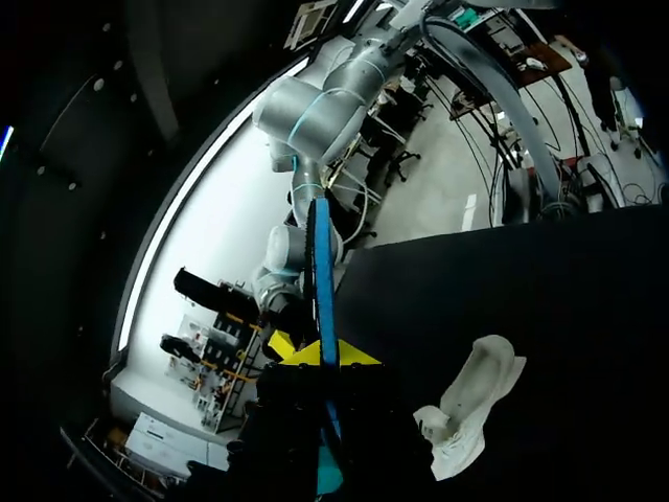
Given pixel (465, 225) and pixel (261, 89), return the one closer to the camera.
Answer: Pixel (465, 225).
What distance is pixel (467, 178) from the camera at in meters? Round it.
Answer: 1.7 m.
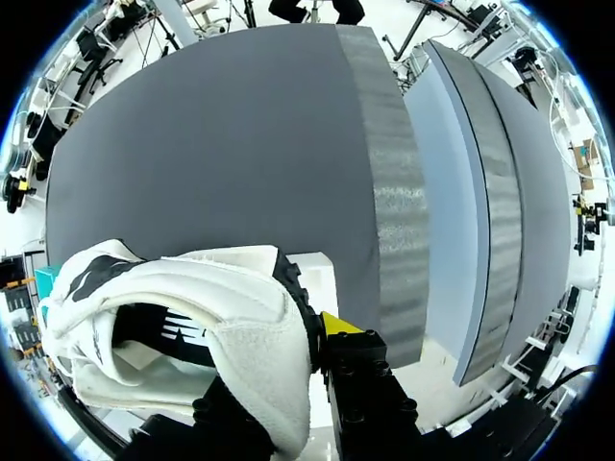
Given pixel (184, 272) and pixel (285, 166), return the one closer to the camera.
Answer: Pixel (184, 272).
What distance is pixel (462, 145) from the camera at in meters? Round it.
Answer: 0.4 m.
